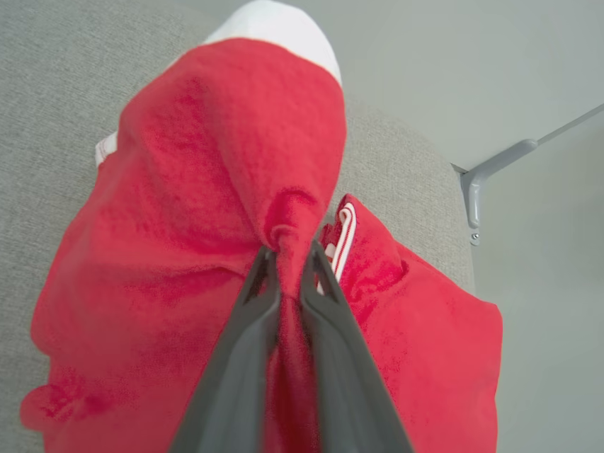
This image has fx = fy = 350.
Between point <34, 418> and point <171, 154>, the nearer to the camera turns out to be point <171, 154>.
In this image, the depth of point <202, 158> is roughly 103 millimetres.
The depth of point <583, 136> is 1885 millimetres.
